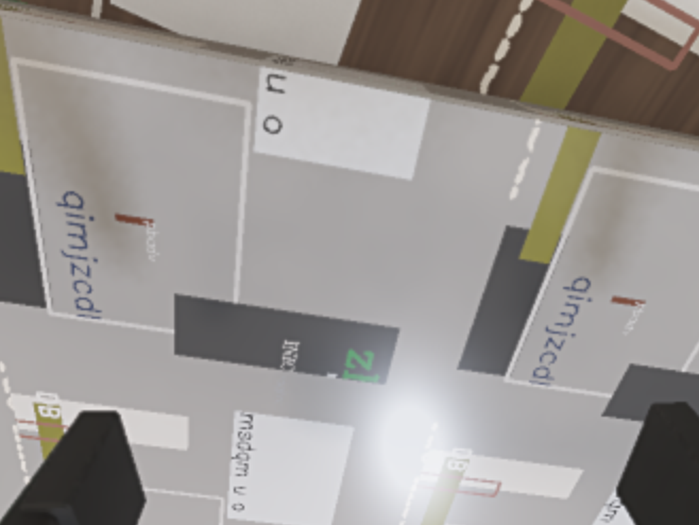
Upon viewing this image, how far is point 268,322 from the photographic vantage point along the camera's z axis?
0.425 ft

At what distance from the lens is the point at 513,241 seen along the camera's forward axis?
0.119 m

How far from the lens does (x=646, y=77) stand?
129 mm

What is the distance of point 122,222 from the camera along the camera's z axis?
0.119 metres

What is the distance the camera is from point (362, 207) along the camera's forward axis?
0.117 m

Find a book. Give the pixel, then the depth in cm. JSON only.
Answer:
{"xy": [307, 285], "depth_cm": 12.5}

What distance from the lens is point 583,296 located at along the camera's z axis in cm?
12.5

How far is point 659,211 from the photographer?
11.6 centimetres

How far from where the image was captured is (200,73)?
0.347 feet

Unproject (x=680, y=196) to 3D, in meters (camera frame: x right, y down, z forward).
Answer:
(0.075, -0.014, 0.114)
